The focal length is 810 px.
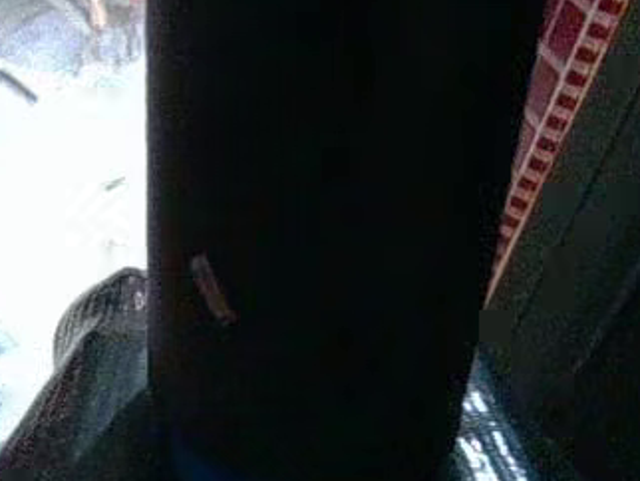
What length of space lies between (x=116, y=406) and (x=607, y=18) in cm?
61.1

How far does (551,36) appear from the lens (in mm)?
681

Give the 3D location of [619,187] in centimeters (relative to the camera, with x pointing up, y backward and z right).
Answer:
(4.3, -71.8, 24.1)

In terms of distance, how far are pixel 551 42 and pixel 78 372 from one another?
2.185 feet

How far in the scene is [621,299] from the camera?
0.78 meters

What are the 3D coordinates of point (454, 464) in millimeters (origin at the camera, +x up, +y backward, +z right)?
(-17, -63, 10)

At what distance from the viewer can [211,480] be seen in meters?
0.06

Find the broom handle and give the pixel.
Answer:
[342,160]

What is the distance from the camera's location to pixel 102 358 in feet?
0.22

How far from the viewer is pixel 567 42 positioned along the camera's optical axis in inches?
25.87

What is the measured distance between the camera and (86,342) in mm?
70

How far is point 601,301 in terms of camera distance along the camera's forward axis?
78.0cm

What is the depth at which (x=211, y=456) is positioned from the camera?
2.33 inches
